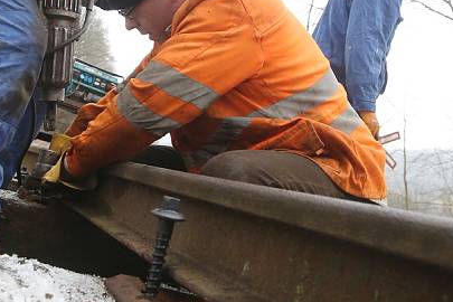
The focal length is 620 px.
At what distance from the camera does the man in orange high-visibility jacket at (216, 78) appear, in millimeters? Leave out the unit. 1255
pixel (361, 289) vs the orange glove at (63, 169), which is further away orange glove at (63, 169)
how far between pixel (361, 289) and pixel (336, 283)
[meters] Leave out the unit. 0.04
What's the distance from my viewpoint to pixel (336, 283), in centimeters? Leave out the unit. 82
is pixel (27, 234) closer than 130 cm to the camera No.
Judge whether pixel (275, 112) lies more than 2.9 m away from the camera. No.
